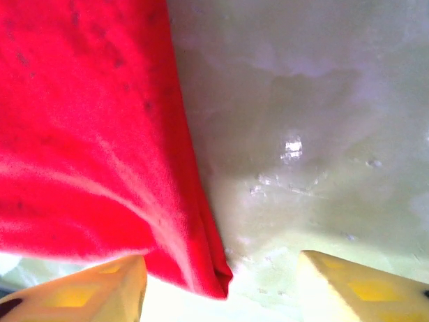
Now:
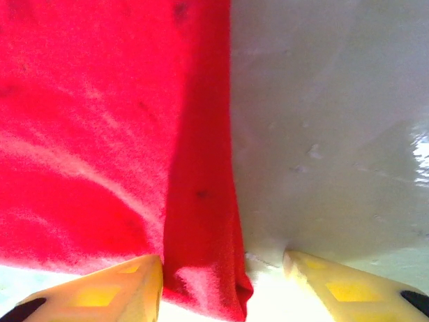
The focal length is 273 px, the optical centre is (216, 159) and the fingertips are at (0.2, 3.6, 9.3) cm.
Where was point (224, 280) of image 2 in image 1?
[205, 267]
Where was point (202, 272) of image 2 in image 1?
[188, 263]
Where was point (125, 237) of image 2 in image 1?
[139, 236]
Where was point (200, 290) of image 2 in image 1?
[188, 276]
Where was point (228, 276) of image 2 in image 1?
[207, 264]
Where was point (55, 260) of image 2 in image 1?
[91, 254]
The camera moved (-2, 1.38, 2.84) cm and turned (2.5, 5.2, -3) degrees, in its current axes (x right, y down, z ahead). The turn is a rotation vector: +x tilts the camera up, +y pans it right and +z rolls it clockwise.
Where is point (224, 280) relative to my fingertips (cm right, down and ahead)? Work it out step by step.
Match in image 1: (205, 267)
Lens distortion: small
Corrected for the turn = (205, 267) rotated by (-2.5, -5.2, 3) degrees = (173, 281)
Disparity in x = 173 - 224 = -51 px
Pixels from centre = 173 - 216 = -43 px
Depth = (focal length · move right - pixels from centre · move ahead) / disparity = (273 · (-2) - (-43) · 2.84) / (-51) = (-546 - (-122.12)) / (-51) = -423.88 / (-51) = 8.3 cm
Right of the camera = (x - centre x) · depth / focal length = (224 - 216) · 8.3 / 273 = 0.2 cm
Down from the camera = (y - centre y) · depth / focal length = (280 - 159) · 8.3 / 273 = 3.7 cm
From the fingertips = (right, down, depth) - fingertips = (0.2, 3.7, 8.3) - (0.2, 3.6, 9.3) = (0.0, 0.1, -1.0) cm
Between the fingers? yes
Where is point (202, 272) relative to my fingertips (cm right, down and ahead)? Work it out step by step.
Match in image 1: (188, 263)
Lens distortion: small
Corrected for the turn = (188, 263) rotated by (-2.5, -5.2, 3) degrees = (156, 276)
Disparity in x = 156 - 202 = -46 px
Pixels from centre = 156 - 216 = -60 px
Depth = (focal length · move right - pixels from centre · move ahead) / disparity = (273 · (-2) - (-60) · 2.84) / (-46) = (-546 - (-170.4)) / (-46) = -375.6 / (-46) = 8.2 cm
Right of the camera = (x - centre x) · depth / focal length = (202 - 216) · 8.2 / 273 = -0.4 cm
Down from the camera = (y - centre y) · depth / focal length = (272 - 159) · 8.2 / 273 = 3.4 cm
From the fingertips = (right, down, depth) - fingertips = (-0.4, 3.4, 8.2) - (0.2, 3.6, 9.3) = (-0.6, -0.2, -1.1) cm
Between the fingers? yes
